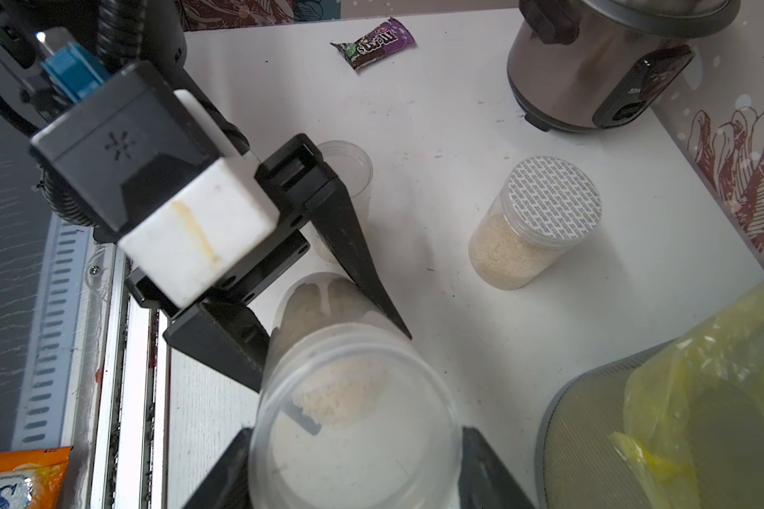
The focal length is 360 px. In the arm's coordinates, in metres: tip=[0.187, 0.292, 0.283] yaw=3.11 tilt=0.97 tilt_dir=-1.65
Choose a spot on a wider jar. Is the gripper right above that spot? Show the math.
Wider jar: pixel (543, 215)
Spot straight below the gripper: (360, 446)
Offset right in the picture ≈ 0.170 m
Offset up in the picture ≈ 0.169 m
Picture right, in the arm's axes = (cos(yaw), sin(yaw)) = (cos(3.11), sin(3.11)) = (-1.000, 0.032)
Picture up, in the arm's axes = (-sin(yaw), cos(yaw)) = (-0.032, -1.000)
Move = offset right × picture right + offset up × picture up = 0.170 × (-1.000, 0.032) + 0.169 × (-0.032, -1.000) = (-0.175, -0.164) m
Target = tip + move = (0.187, 0.292) + (-0.175, -0.164) = (0.012, 0.128) m
Distance to move = √((-0.175)² + (-0.164)²) = 0.240 m
Lined up (within 0.02 m)? 0.240 ≥ 0.02, so no
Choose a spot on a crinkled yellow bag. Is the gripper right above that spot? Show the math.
Crinkled yellow bag: pixel (744, 440)
Spot straight below the gripper: (360, 446)
Offset right in the picture ≈ 0.175 m
Offset up in the picture ≈ 0.004 m
Picture right, in the arm's axes = (cos(yaw), sin(yaw)) = (cos(3.11), sin(3.11)) = (-1.000, 0.032)
Picture up, in the arm's axes = (-sin(yaw), cos(yaw)) = (-0.032, -1.000)
Move = offset right × picture right + offset up × picture up = 0.175 × (-1.000, 0.032) + 0.004 × (-0.032, -1.000) = (-0.175, 0.002) m
Target = tip + move = (0.187, 0.292) + (-0.175, 0.002) = (0.012, 0.294) m
Distance to move = √((-0.175)² + 0.002²) = 0.175 m
Lined up (within 0.02 m)? 0.175 ≥ 0.02, so no
